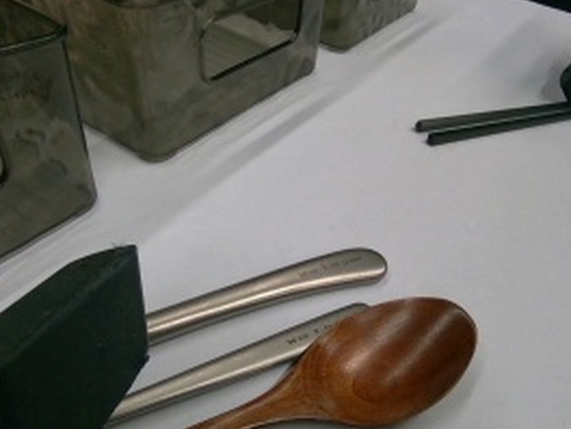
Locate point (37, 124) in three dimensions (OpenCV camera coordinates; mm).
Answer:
(-88, -32, 176)

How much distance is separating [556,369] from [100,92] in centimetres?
23.5

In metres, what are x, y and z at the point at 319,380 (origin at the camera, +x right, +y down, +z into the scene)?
(0.011, 0.054, 0.150)

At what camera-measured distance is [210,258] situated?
0.20m

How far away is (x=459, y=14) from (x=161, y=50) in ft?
1.15

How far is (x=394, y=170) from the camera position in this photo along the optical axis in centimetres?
25.8

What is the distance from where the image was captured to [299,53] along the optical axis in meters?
0.30

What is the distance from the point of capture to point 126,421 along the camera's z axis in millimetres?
148

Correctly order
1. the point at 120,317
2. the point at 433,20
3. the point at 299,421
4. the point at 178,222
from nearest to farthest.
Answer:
1. the point at 120,317
2. the point at 299,421
3. the point at 178,222
4. the point at 433,20

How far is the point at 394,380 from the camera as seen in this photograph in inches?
5.85

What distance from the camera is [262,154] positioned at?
256 millimetres

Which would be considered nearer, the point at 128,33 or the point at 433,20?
the point at 128,33

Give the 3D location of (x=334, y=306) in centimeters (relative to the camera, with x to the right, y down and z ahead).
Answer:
(2.0, 3.7, 18.7)

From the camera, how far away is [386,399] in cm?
14.6

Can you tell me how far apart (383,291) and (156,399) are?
0.10 metres

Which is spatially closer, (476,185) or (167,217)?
(167,217)

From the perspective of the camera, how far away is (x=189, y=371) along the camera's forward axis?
0.16 metres

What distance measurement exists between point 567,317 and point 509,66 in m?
0.26

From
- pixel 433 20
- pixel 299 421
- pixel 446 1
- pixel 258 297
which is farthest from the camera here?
pixel 446 1

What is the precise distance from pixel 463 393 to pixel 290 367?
6.4 cm

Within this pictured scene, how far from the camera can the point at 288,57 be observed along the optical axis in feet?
0.97

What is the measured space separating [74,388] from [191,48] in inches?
7.26
